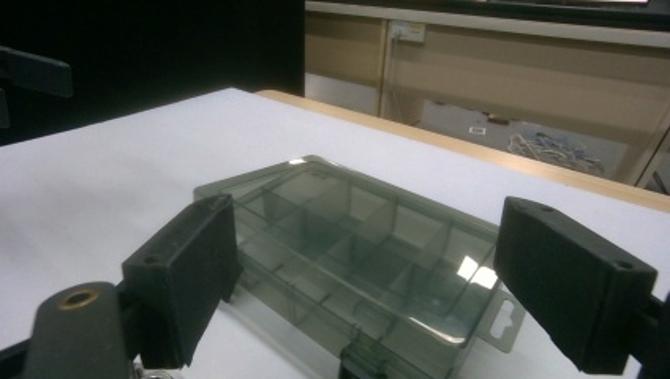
farther object (point (471, 22) | point (370, 316)) - Point (471, 22).
point (555, 135) camera depth - 219.8 cm.
sensor-to-point (544, 101) distance - 146.1 cm.
more distant of point (331, 316) / point (427, 136) - Point (427, 136).
